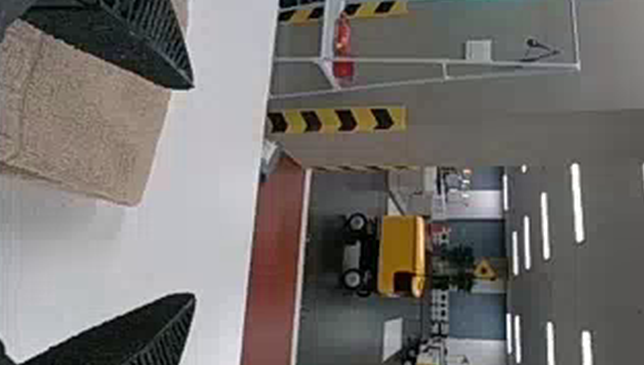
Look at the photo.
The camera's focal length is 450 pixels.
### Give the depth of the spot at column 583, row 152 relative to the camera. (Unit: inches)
96.2 in

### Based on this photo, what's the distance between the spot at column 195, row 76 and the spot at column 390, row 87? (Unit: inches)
76.1 in

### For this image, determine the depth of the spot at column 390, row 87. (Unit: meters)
2.304 m

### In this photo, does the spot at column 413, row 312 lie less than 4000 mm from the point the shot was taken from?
no

